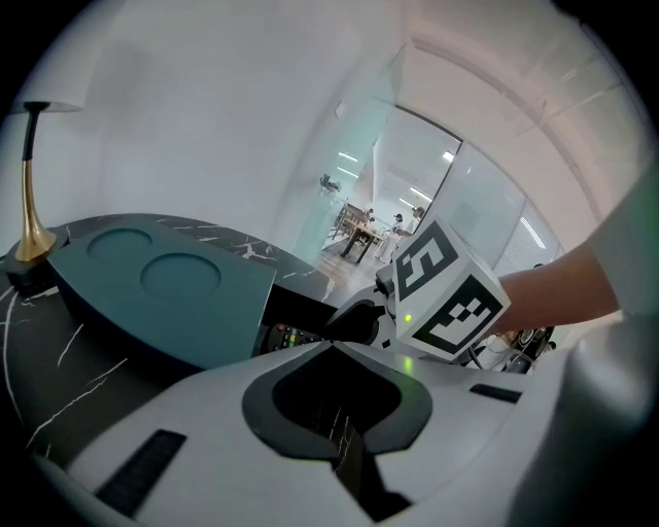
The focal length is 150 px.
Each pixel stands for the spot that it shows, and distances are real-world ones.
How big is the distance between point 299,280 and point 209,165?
0.44m

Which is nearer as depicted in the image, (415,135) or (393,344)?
(393,344)

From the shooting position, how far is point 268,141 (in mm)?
485

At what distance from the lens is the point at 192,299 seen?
105 mm

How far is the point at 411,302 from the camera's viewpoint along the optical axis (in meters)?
0.09

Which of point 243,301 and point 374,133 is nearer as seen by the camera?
point 243,301

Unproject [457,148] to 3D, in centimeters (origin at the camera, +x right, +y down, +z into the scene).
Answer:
(133.8, -121.5, 112.5)

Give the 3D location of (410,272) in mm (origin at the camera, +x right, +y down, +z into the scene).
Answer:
(58, 6, 105)

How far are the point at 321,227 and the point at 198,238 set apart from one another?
46.87 inches

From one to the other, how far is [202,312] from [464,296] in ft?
0.60

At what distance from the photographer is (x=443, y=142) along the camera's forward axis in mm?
1247

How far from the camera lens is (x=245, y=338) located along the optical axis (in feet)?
0.35

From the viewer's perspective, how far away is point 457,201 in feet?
4.37

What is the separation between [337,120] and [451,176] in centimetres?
134.4

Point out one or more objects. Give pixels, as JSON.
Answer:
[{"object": "gold lamp stem", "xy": [31, 222]}]

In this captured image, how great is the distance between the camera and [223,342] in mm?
93

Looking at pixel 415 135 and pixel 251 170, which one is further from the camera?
pixel 415 135

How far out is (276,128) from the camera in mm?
472
